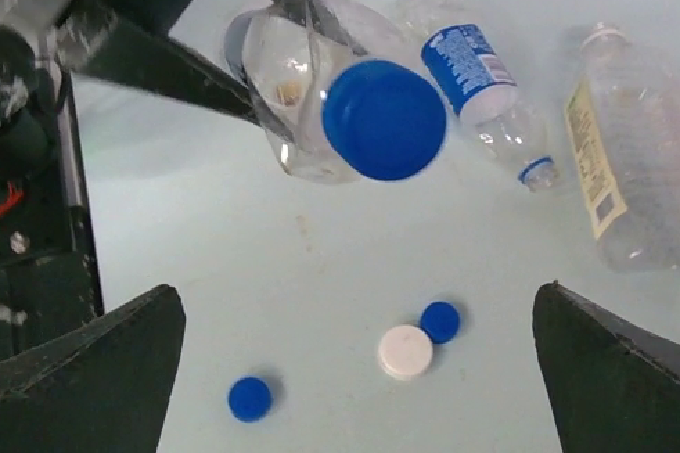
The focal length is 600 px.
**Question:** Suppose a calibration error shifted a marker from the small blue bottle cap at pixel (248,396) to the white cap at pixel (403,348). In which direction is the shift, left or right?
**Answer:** right

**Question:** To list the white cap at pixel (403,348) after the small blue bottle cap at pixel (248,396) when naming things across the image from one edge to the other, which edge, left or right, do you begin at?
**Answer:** left

